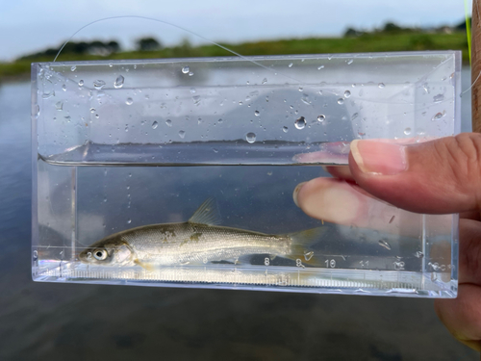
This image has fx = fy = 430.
For this image, is the camera closer to the spot at 464,150 or not, when compared with the clear plastic fish case? Answer yes or no. Answer: Yes.
How far from the camera would you say the spot at 275,65 is, in centimeters? Answer: 13.6
what is distance of the spot at 371,92 to the camera
Give it in centimeters. Answer: 13.0
Quick one: depth of the spot at 58,122, in centimeters? Answer: 13.5
Distance from the clear plastic fish case seen at 234,172 to the spot at 275,65, in centimeters? Answer: 3.6
